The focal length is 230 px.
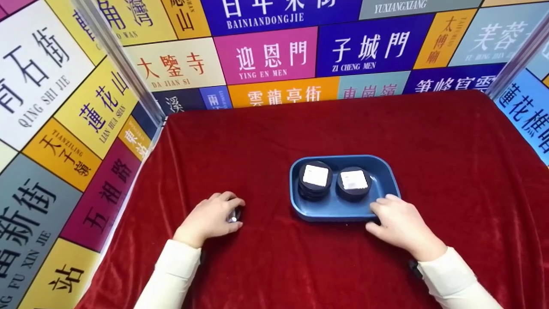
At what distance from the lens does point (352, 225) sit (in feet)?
1.761

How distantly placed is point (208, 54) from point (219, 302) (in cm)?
67.8

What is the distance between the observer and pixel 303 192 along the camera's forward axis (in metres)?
0.584

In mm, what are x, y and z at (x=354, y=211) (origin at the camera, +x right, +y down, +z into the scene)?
(206, 128, 543)

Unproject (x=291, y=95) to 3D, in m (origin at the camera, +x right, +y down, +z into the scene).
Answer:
(0.082, -0.228, 0.818)

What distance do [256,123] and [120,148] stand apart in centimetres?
44.2

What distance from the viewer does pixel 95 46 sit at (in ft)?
2.087

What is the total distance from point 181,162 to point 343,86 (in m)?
0.605

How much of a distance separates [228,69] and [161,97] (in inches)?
11.28

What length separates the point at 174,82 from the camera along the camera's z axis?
0.793 meters

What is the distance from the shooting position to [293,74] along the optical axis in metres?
0.760

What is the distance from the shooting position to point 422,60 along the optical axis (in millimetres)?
711

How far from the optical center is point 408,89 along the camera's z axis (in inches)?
31.33

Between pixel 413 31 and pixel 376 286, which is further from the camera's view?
pixel 413 31

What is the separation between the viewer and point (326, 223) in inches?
21.41

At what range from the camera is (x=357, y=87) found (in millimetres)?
794

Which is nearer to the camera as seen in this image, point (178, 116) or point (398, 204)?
point (398, 204)

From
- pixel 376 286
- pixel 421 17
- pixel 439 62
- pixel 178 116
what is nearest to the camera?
pixel 376 286

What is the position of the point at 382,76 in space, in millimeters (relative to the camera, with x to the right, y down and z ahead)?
(385, -275, 766)

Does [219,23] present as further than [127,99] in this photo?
No

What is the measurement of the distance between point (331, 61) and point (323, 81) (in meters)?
0.079

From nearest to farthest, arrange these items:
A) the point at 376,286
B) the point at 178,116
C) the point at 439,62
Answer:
the point at 376,286 < the point at 439,62 < the point at 178,116

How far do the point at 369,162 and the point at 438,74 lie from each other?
1.532 ft
